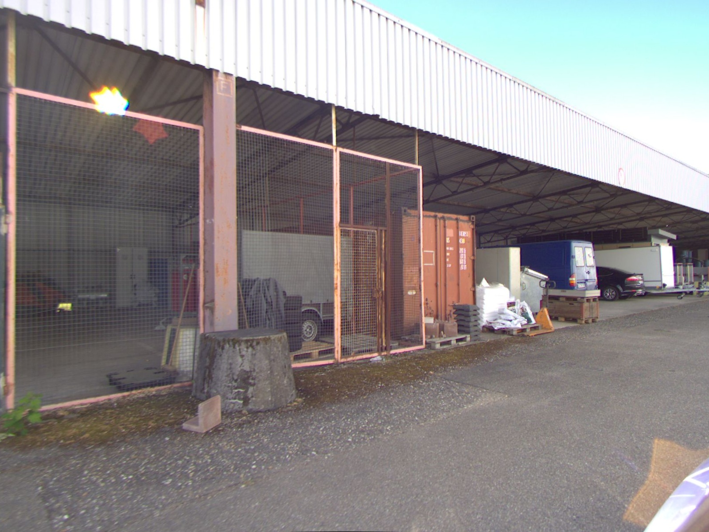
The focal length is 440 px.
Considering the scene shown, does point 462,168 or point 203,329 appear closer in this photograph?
point 203,329

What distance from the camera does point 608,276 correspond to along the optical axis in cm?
1912

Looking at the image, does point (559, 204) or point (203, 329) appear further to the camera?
point (559, 204)

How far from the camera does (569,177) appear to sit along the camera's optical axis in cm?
1966

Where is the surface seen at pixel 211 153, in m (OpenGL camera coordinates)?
(-1.84, 1.39, -5.60)

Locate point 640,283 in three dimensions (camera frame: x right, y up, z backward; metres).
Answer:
(11.90, -0.68, -18.55)

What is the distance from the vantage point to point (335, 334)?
9669mm

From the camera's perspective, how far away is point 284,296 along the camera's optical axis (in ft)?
21.8

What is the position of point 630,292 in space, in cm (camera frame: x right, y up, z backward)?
(1146, -106, -1852)

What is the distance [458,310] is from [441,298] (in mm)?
618

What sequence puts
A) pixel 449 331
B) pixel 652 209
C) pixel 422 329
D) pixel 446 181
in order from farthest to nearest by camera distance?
1. pixel 652 209
2. pixel 446 181
3. pixel 449 331
4. pixel 422 329

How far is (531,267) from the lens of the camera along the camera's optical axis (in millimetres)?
15121

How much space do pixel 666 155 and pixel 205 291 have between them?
18.1 metres

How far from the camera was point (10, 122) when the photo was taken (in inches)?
170

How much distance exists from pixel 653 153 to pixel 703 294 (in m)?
9.92

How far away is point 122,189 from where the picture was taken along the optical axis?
635 inches

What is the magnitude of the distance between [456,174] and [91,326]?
13.0 meters

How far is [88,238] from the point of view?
16888mm

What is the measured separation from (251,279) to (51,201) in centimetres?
1393

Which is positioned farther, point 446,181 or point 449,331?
point 446,181

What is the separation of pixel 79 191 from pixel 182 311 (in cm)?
1344

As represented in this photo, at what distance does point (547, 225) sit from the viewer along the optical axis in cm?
3382

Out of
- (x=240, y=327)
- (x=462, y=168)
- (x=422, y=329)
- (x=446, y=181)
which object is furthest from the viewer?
(x=446, y=181)
